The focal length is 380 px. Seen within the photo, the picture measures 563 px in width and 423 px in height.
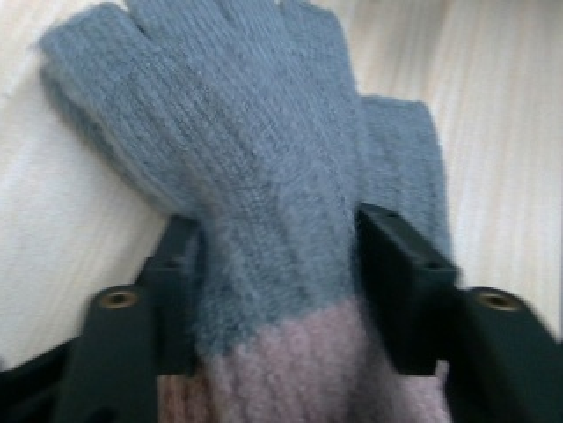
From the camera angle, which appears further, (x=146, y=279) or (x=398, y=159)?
(x=398, y=159)

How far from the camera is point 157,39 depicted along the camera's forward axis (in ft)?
0.315

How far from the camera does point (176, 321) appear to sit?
2.78 inches

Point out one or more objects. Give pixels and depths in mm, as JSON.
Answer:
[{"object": "glove", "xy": [264, 148], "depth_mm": 91}]

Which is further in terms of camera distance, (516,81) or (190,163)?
(516,81)

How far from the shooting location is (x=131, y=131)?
0.290 ft

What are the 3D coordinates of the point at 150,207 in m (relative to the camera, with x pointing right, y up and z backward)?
(-0.037, 0.001, -0.104)

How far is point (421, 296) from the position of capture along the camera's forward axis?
0.240 feet

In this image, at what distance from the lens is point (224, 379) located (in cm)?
7.7

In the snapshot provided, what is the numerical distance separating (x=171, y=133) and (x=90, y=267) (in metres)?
0.044

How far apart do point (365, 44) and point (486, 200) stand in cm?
7.6

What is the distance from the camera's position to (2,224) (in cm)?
9.6

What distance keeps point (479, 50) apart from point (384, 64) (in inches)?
2.02

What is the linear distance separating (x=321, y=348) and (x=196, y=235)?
0.036 metres

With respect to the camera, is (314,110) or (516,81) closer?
(314,110)

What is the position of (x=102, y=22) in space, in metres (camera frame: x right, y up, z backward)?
(-0.047, 0.049, -0.095)

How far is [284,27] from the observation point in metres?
0.114

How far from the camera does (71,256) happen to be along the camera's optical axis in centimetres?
9.9
